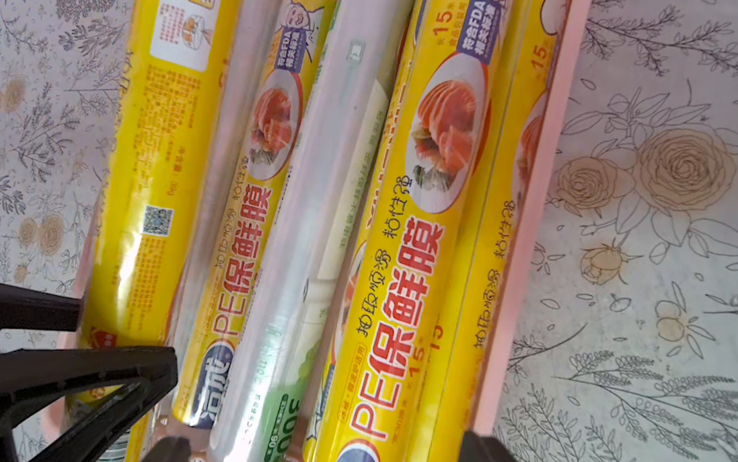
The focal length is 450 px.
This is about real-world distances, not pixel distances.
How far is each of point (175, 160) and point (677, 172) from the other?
0.783 ft

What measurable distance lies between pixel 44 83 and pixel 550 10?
0.502 m

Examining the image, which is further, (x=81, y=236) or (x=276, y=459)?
(x=81, y=236)

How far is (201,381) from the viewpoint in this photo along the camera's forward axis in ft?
0.931

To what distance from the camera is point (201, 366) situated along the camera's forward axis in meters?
0.285

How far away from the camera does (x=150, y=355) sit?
0.587 ft

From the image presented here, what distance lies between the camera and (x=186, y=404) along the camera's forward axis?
0.286m

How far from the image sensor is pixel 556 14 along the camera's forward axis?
22.5 cm

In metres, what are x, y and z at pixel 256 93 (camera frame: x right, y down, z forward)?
(-0.080, -0.090, 0.305)

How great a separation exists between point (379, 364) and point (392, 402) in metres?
0.016

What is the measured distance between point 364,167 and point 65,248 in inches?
12.70

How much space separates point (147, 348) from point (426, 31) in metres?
0.185

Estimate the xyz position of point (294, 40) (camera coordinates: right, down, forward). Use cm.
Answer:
(-4.9, -11.5, 28.4)

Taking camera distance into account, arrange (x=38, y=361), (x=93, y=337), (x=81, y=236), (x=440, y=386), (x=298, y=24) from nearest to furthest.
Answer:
(x=38, y=361) < (x=93, y=337) < (x=440, y=386) < (x=298, y=24) < (x=81, y=236)

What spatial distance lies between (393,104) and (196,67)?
12.2cm

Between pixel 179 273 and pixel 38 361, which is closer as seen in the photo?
pixel 38 361

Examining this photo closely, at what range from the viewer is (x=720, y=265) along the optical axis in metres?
0.231

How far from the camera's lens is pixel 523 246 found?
186 mm

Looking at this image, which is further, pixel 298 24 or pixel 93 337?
pixel 298 24

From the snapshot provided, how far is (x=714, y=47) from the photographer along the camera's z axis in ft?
0.793

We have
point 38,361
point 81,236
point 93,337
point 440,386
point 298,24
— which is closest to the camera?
point 38,361

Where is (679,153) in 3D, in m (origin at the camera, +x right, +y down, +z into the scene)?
(0.152, -0.037, 0.242)

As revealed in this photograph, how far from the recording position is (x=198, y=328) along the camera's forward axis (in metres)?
0.289
